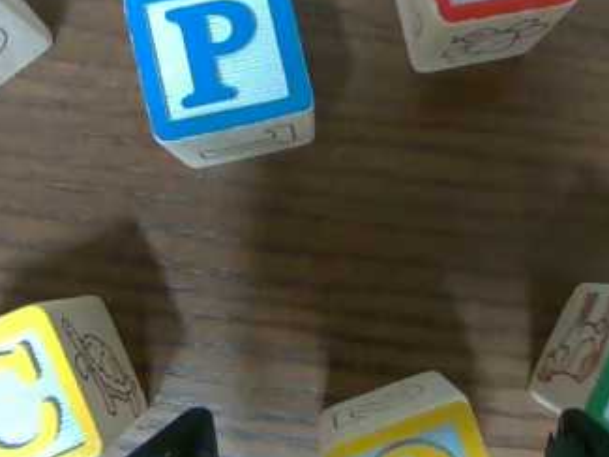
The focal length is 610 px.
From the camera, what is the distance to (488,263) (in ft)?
0.469

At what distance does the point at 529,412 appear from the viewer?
0.141 m

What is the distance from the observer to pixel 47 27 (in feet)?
0.485

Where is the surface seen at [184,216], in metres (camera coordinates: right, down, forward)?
(-0.027, -0.003, 0.145)

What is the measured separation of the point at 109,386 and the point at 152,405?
20 millimetres

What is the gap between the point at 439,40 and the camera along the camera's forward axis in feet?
0.411

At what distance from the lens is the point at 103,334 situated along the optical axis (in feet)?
0.439

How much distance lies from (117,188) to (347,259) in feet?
0.182

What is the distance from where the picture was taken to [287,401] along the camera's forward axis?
0.466ft

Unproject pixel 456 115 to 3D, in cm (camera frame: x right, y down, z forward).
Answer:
(3.7, -2.8, 14.5)

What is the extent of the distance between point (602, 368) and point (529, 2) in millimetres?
73

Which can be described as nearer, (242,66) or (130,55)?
(242,66)

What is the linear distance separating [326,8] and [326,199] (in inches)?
1.83

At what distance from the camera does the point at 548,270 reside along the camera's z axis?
14.3cm

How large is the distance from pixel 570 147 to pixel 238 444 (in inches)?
4.19

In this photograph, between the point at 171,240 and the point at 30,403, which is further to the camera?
the point at 171,240

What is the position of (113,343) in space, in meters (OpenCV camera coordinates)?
(-0.041, 0.025, 0.137)

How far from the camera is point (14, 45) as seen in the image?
0.138m

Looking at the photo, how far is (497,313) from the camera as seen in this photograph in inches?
5.61

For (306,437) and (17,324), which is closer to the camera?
(17,324)

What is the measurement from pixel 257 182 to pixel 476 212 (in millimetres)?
53
